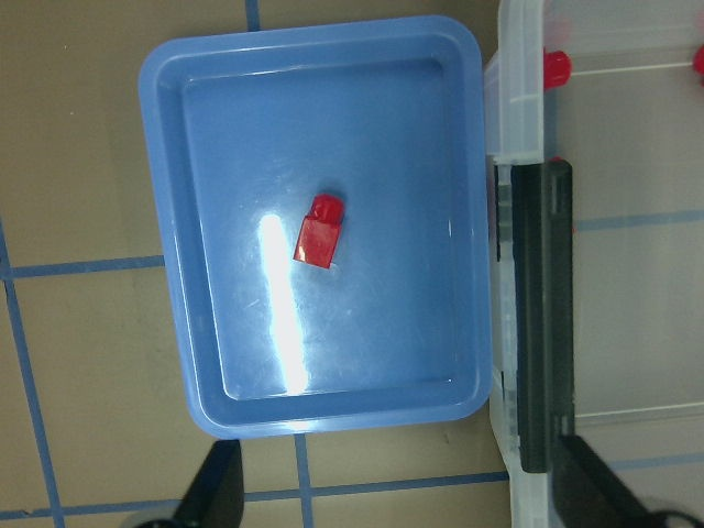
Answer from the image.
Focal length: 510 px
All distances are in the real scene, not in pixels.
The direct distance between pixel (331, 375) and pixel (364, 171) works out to 18.6 centimeters.
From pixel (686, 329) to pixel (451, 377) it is 21.8 centimeters.
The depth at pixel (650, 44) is 41.2 centimeters.
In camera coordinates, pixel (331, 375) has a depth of 46.6 centimeters.
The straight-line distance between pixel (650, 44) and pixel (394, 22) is 21.2 centimeters.
